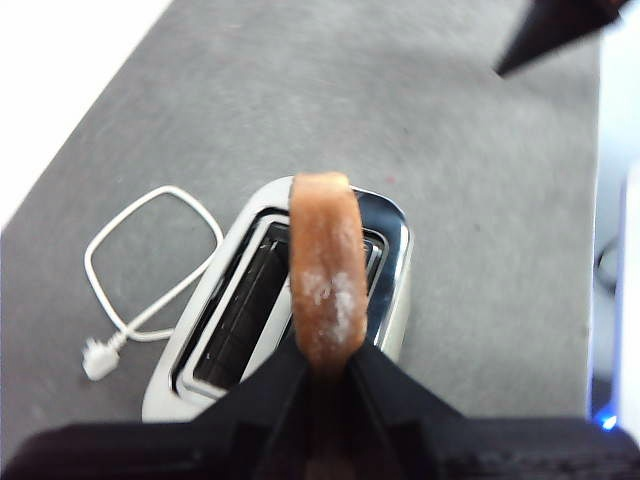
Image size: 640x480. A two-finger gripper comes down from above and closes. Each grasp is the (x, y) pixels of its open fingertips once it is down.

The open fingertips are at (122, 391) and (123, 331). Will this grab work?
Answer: No

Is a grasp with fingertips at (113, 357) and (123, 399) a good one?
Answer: No

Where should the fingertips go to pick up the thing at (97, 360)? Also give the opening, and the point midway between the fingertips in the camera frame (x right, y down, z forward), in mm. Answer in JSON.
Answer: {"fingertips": [[103, 336], [119, 368]], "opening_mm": 51, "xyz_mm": [-257, 132, 543]}

